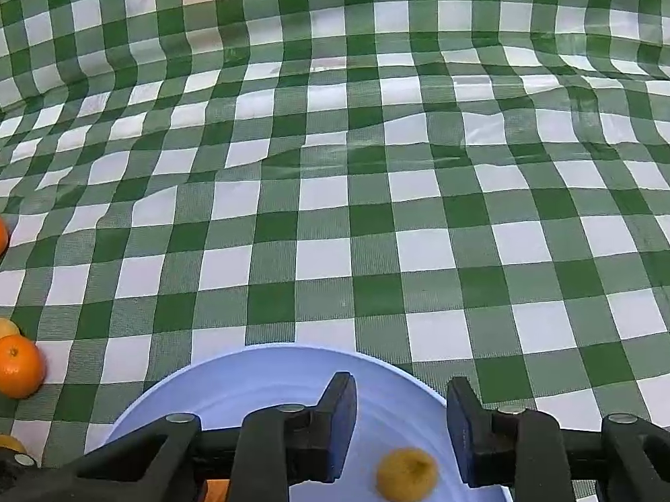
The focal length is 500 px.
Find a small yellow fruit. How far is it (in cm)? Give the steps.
Position in the image: (407, 476)
Edges: (375, 476), (438, 476)
Size in the image = 438 - 375 = 63 px
Real size: about 2.8 cm
Distance from the camera = focal length * real size / size in the image = 500 * 2.8 / 63 = 22.2 cm
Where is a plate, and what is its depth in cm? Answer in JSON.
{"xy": [245, 377], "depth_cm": 23.8}
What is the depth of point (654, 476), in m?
0.066
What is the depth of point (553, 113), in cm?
39.0
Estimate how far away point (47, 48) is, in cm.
39.4
